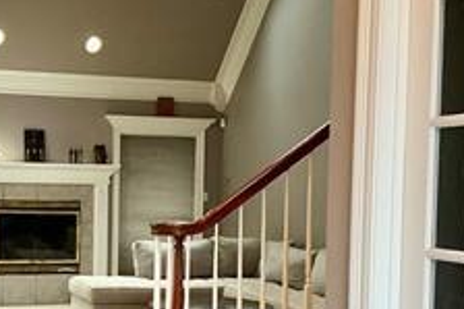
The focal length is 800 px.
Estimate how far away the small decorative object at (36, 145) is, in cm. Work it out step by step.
Edges: (34, 127), (35, 162)
Actual size ~ 40.5 cm
Size in the image = sqrt((35 - 34)**2 + (162 - 127)**2) = 35 px
Depth = focal length * actual size / size in the image = 800 * 40.5 / 35 = 925.7 cm
